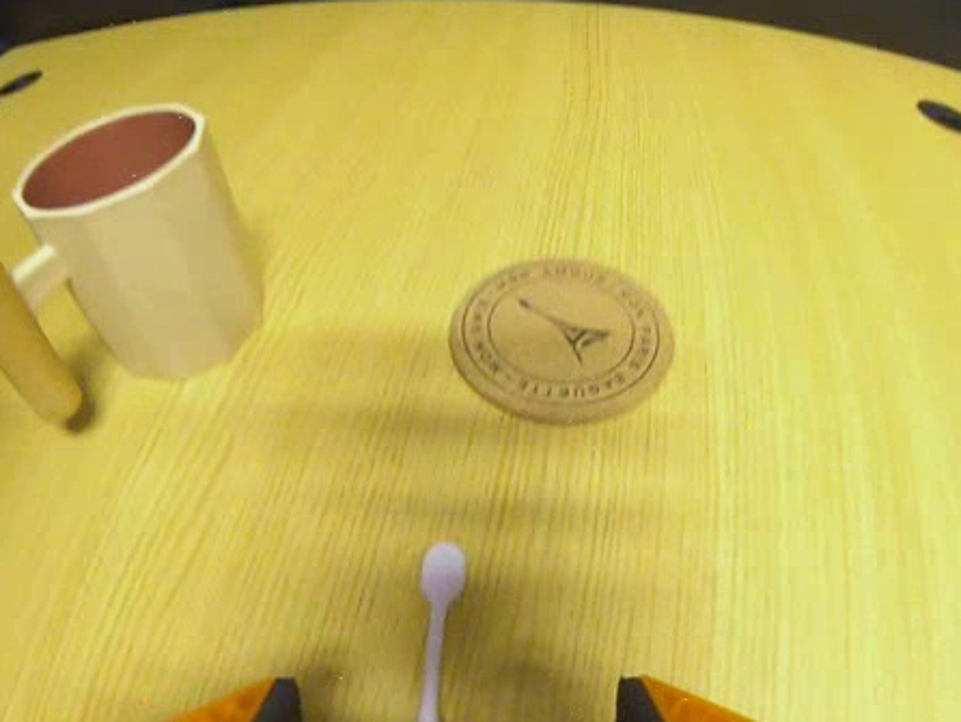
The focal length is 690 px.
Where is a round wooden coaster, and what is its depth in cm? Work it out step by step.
Pixel: (559, 337)
Edges: (451, 341), (673, 341)
Span in the image = 673 - 451 = 222 px
Physical span ≈ 8.9 cm
Depth = focal length · physical span / span in the image = 690 · 8.9 / 222 = 27.7 cm
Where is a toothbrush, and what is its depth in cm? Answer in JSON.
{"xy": [442, 567], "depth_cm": 21.3}
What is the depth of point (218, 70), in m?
0.487
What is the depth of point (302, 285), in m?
0.308
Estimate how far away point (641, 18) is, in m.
0.496
